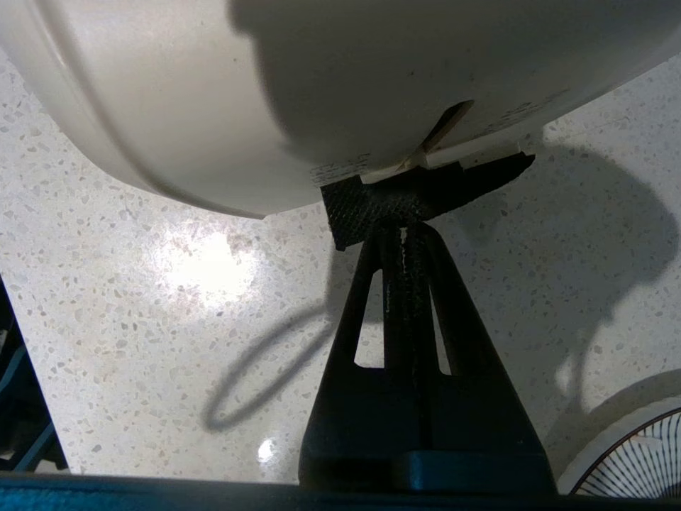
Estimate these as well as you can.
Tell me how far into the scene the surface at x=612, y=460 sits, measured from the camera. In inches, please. 9.1 inches
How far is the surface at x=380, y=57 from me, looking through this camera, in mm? 62 millimetres
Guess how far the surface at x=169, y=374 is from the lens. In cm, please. 23.1 centimetres
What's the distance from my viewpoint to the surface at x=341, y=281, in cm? 22.8 centimetres
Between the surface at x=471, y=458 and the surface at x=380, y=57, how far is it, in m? 0.057 metres
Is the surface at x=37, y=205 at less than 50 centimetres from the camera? yes
